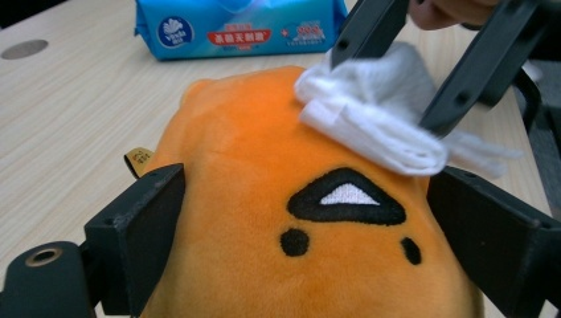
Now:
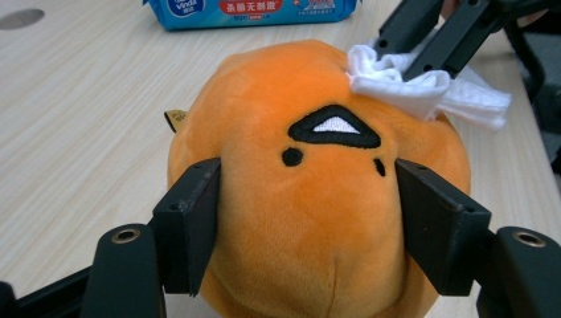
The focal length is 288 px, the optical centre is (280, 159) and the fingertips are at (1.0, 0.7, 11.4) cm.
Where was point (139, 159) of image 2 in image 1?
[107, 192]
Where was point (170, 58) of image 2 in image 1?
[156, 88]
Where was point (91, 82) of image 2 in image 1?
[76, 111]
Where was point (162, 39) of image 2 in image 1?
[152, 68]
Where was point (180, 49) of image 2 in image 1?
[168, 79]
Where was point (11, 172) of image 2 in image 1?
out of view
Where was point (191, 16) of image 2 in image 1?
[180, 47]
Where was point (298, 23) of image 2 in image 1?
[288, 53]
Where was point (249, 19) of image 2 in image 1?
[238, 49]
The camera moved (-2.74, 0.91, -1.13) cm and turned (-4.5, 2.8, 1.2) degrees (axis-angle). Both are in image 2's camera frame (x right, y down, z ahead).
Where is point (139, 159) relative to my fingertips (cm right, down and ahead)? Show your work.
Same point in image 1: (107, 192)
Lens distortion: small
Without the rotation = (107, 192) rotated by (4.5, -2.8, -1.2) degrees = (89, 174)
Parallax in x = 89 - 139 = -50 px
Pixels from centre = 89 - 280 = -191 px
Depth = (focal length · move right - pixels from centre · move ahead) / parallax = (288 · (-2.74) - (-191) · (-1.13)) / (-50) = (-789.12 - 215.83) / (-50) = -1004.95 / (-50) = 20.1 cm
Right of the camera = (x - centre x) · depth / focal length = (139 - 280) · 20.1 / 288 = -9.8 cm
Down from the camera = (y - centre y) · depth / focal length = (159 - 159) · 20.1 / 288 = 0.0 cm
Offset = (right, down, depth) - fingertips = (-9.8, 0.0, 20.1) - (1.0, 0.7, 11.4) = (-10.8, -0.7, 8.7) cm
If I closed now, would that point be between the fingertips? no
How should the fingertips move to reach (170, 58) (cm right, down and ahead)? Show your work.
Same point in image 1: (156, 88)
Lens distortion: small
Without the rotation = (156, 88) rotated by (4.5, -2.8, -1.2) degrees = (134, 64)
Parallax in x = 134 - 170 = -36 px
Pixels from centre = 134 - 280 = -146 px
Depth = (focal length · move right - pixels from centre · move ahead) / parallax = (288 · (-2.74) - (-146) · (-1.13)) / (-36) = (-789.12 - 164.98) / (-36) = -954.1 / (-36) = 26.5 cm
Right of the camera = (x - centre x) · depth / focal length = (170 - 280) · 26.5 / 288 = -10.1 cm
Down from the camera = (y - centre y) · depth / focal length = (58 - 159) · 26.5 / 288 = -9.3 cm
Offset = (right, down, depth) - fingertips = (-10.1, -9.3, 26.5) - (1.0, 0.7, 11.4) = (-11.1, -10.0, 15.1) cm
If I closed now, would that point be between the fingertips? no
